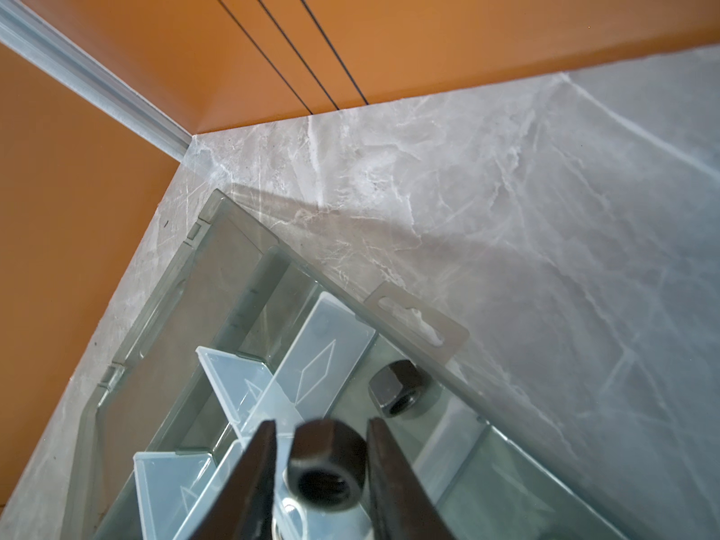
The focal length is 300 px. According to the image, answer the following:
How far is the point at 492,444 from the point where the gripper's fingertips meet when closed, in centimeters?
7.9

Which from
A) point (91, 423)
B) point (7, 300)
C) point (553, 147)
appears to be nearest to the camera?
point (553, 147)

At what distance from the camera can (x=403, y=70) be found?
0.22 metres

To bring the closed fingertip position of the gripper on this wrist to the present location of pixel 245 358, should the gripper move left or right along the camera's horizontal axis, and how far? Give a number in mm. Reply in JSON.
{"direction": "left", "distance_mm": 63}

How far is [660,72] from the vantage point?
0.505 ft

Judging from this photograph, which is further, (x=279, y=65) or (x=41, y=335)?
(x=41, y=335)

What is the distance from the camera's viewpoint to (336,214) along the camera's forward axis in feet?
0.76

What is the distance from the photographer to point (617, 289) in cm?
13.4

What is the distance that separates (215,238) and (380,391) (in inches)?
10.04

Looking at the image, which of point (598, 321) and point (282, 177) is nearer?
point (598, 321)

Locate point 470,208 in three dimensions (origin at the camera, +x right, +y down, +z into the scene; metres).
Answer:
(0.060, -0.032, 0.178)

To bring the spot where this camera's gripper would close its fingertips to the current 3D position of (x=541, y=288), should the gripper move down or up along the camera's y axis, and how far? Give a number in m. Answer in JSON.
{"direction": "up", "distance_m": 0.041}

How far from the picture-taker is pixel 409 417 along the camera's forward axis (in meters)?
0.15

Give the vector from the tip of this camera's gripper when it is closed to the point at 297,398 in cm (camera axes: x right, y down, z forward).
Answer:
(-1.8, 1.1, 5.5)

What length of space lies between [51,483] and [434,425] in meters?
0.49

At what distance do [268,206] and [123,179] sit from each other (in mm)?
350

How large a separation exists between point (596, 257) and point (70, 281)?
619 mm

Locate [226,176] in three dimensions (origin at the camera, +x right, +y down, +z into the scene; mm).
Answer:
(-170, -111, 361)

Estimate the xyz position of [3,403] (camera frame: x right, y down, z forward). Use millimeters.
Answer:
(-536, 190, 393)

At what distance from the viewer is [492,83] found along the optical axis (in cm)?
20.2

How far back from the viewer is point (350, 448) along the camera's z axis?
96 mm

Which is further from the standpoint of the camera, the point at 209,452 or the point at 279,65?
the point at 279,65

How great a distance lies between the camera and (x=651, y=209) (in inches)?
5.43

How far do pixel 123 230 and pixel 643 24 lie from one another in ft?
2.00

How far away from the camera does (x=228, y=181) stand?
35.2 cm

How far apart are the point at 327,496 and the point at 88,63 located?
0.58 m

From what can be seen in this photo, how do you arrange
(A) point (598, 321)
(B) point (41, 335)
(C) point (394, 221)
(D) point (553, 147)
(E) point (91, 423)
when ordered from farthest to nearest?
(B) point (41, 335), (E) point (91, 423), (C) point (394, 221), (D) point (553, 147), (A) point (598, 321)
